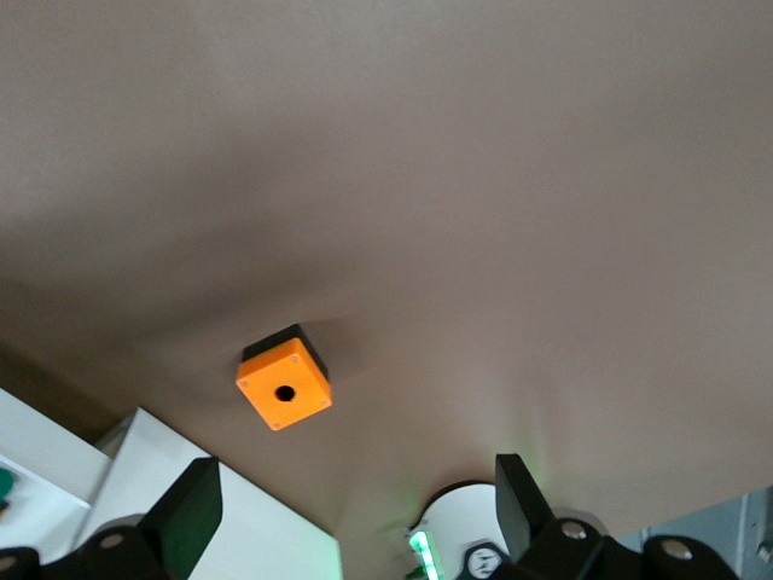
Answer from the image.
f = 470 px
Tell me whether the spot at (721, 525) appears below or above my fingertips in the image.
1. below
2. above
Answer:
1
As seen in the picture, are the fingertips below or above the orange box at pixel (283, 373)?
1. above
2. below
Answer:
2
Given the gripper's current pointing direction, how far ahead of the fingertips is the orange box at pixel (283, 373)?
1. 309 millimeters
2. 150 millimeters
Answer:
1
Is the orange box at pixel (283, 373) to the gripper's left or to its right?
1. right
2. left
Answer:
2
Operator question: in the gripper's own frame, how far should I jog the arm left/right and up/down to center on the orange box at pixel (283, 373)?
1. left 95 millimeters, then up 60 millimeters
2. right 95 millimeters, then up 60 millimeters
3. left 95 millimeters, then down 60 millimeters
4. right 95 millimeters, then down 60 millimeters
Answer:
3
